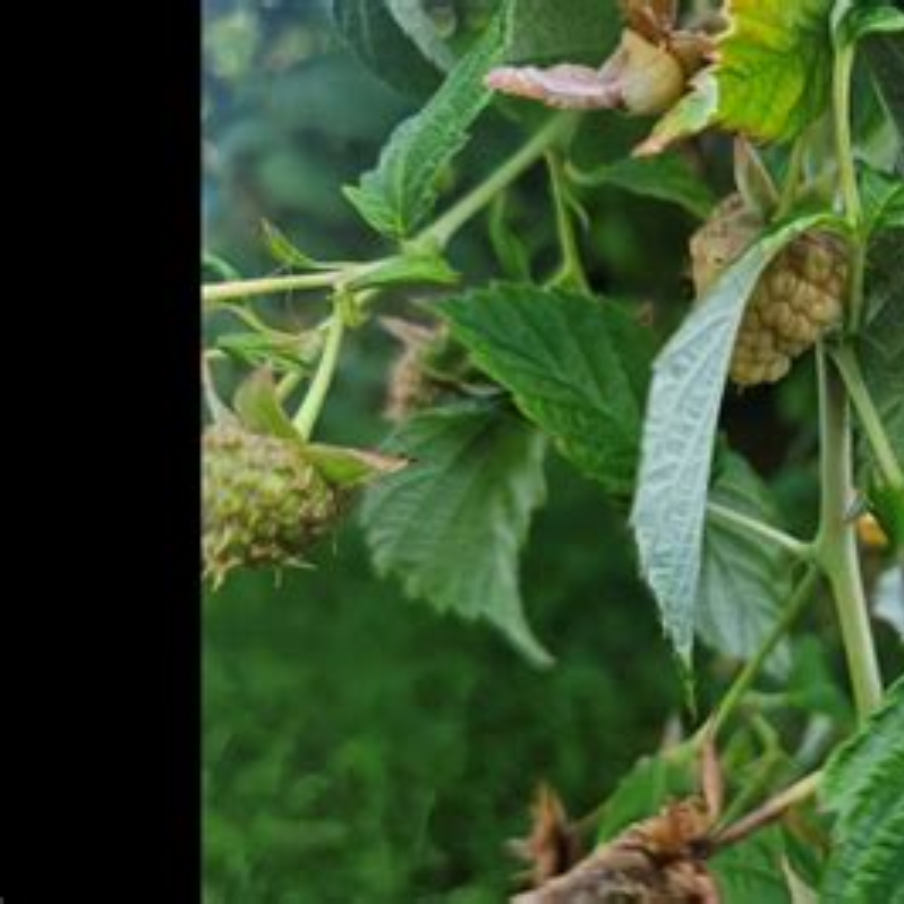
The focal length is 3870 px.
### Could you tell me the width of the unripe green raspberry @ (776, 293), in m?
0.014

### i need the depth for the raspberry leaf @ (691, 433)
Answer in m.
0.339

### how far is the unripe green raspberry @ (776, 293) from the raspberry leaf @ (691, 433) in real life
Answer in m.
0.025

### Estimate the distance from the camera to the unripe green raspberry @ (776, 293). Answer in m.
0.359

